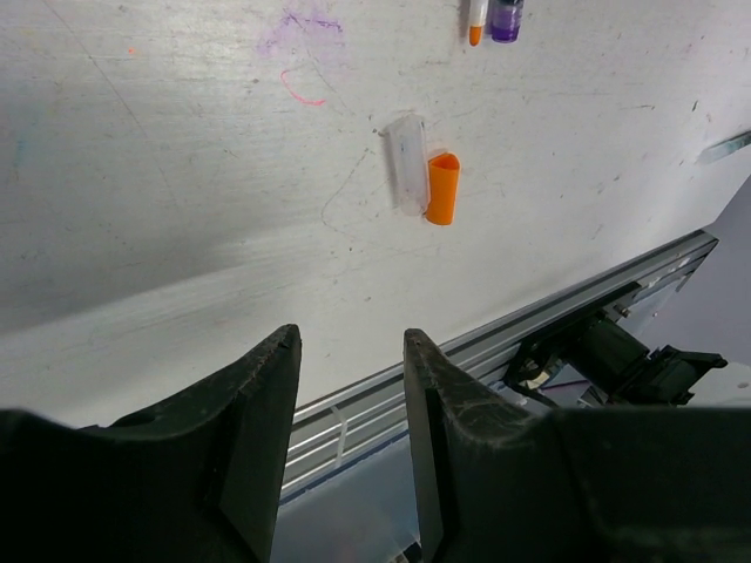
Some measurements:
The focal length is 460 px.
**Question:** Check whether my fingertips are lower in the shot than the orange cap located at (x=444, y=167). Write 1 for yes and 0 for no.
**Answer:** 1

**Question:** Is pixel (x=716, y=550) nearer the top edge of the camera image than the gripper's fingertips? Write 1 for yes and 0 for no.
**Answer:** 0

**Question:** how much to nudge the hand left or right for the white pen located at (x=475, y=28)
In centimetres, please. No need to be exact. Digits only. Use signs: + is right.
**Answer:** 4

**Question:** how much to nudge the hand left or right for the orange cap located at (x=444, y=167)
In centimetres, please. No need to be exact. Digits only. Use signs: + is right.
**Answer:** 4

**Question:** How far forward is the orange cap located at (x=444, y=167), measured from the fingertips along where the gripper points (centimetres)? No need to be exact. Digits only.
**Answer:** 8

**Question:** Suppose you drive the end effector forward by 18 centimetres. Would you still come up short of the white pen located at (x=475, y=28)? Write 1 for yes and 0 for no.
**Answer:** 0

